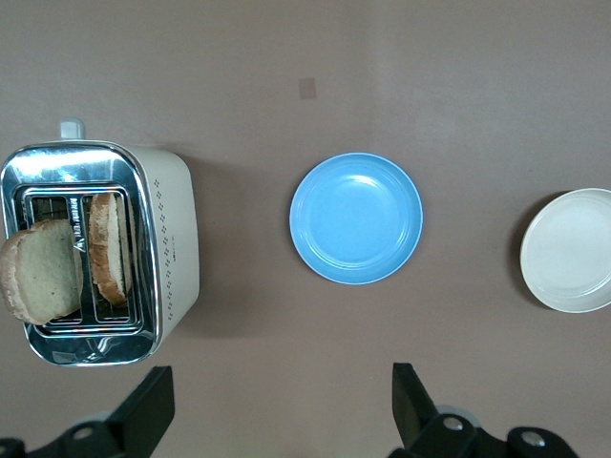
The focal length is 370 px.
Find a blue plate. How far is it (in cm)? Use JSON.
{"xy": [355, 218], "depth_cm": 56.6}
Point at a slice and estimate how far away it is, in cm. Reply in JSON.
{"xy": [41, 274], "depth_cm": 37.1}
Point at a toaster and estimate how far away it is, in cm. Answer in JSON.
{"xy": [52, 180], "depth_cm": 37.4}
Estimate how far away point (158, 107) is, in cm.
53.9
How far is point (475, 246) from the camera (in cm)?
58.5
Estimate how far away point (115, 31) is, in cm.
52.0
